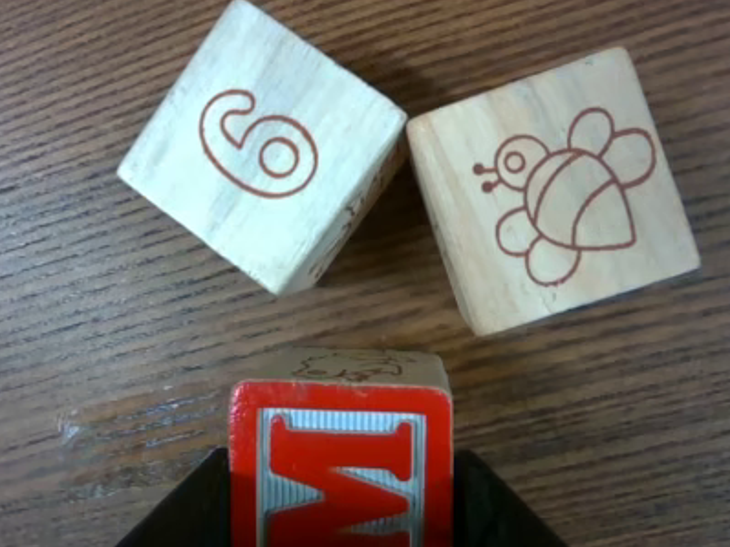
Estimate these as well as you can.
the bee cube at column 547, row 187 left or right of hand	Right.
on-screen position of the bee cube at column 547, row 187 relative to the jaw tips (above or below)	Above.
